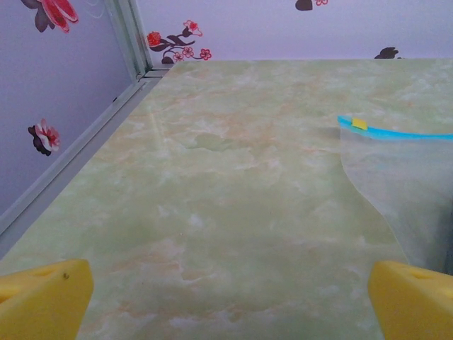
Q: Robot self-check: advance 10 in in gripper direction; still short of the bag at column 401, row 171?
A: No.
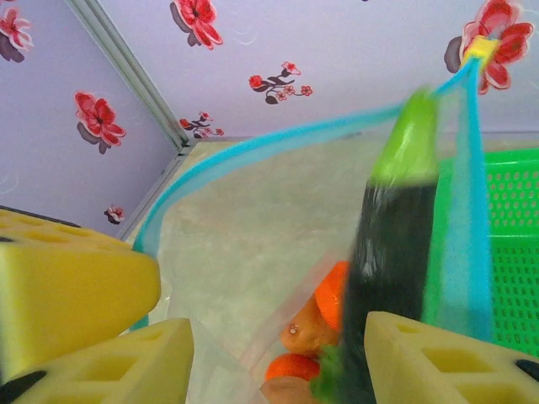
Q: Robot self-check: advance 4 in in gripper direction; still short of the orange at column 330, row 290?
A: Yes.
